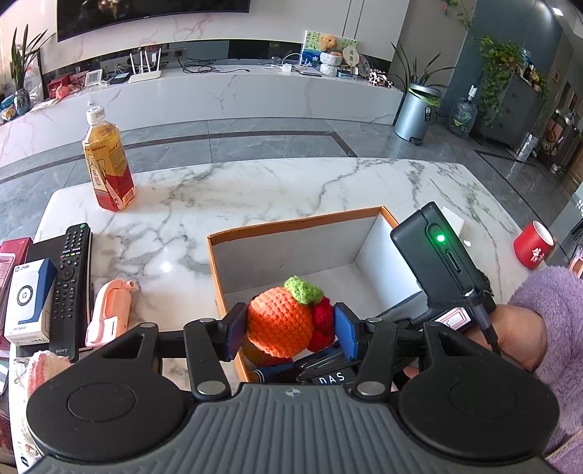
Point (120, 232) is how far from the camera (inches)?
=> About 14.5 inches.
Find the distance between the marble table @ (255, 189) and the camera. (in inches)
=> About 19.0 inches.
How long would a straight line from the crochet orange @ (282, 321) to the pink gadget @ (109, 314) be (inches)?
=> About 9.5 inches.
Give the depth of the pink gadget @ (109, 314) relative to the camera. (in inches)
=> About 9.8 inches.
What's the camera depth reading for the orange box @ (291, 224) (inches)?
=> About 11.0 inches.
Which one is closer to the lens, the crochet orange @ (282, 321) or point (507, 245), in this image?
=> The crochet orange @ (282, 321).
